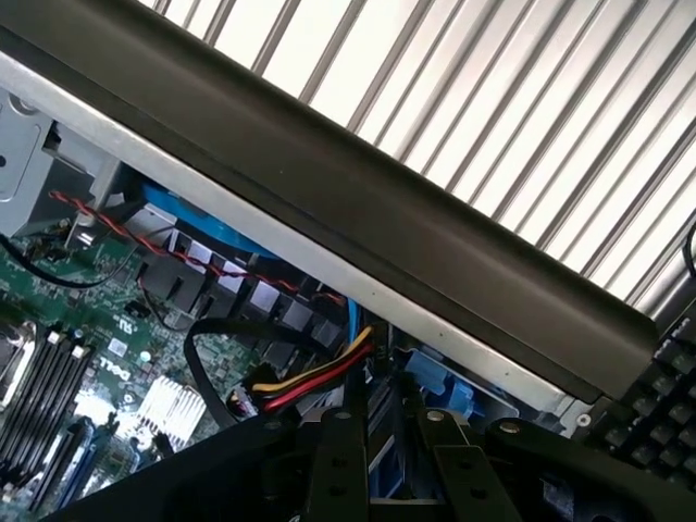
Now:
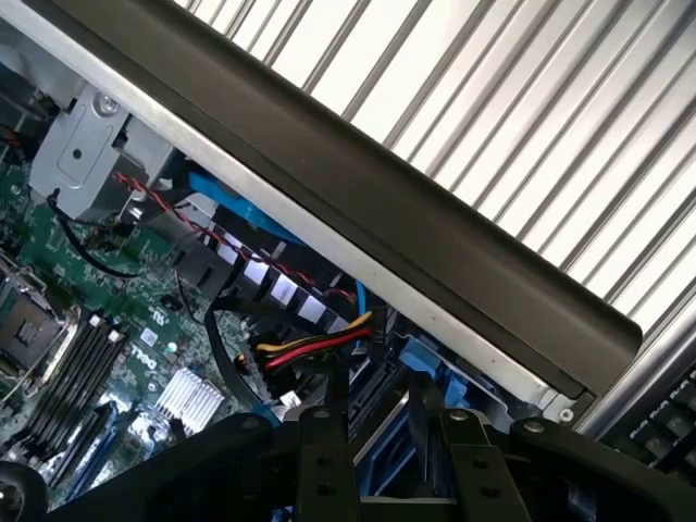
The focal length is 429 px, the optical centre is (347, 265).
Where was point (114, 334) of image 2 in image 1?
[78, 350]
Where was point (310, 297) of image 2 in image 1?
[294, 302]
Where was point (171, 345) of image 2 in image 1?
[143, 354]
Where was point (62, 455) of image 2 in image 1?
[39, 476]
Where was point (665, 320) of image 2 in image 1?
[646, 280]
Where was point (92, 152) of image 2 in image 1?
[20, 158]
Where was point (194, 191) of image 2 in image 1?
[150, 203]
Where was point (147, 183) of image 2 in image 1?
[94, 204]
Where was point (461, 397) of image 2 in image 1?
[469, 404]
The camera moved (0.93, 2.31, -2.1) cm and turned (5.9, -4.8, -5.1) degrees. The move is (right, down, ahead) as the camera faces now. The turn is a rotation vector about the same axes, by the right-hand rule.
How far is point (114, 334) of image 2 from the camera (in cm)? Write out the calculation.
Same point in image 1: (78, 350)
Lens distortion: small
With the camera's turn undone = (78, 350) rotated by (-5.9, 4.8, 5.1) degrees = (112, 369)
Disparity in y = 369 - 334 = 35 px
Pixels from centre = 369 - 265 = 104 px
Depth = (focal length × move down - pixels from centre × move ahead) / disparity = (429 × 2.31 - 104 × (-2.1)) / 35 = (990.99 - (-218.4)) / 35 = 1209.39 / 35 = 34.6 cm
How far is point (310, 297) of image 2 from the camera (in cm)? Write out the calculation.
Same point in image 1: (294, 302)
Lens distortion: small
With the camera's turn undone = (294, 302) rotated by (-5.9, 4.8, 5.1) degrees = (325, 343)
Disparity in y = 343 - 297 = 46 px
Pixels from centre = 343 - 265 = 78 px
Depth = (focal length × move down - pixels from centre × move ahead) / disparity = (429 × 2.31 - 78 × (-2.1)) / 46 = (990.99 - (-163.8)) / 46 = 1154.79 / 46 = 25.1 cm
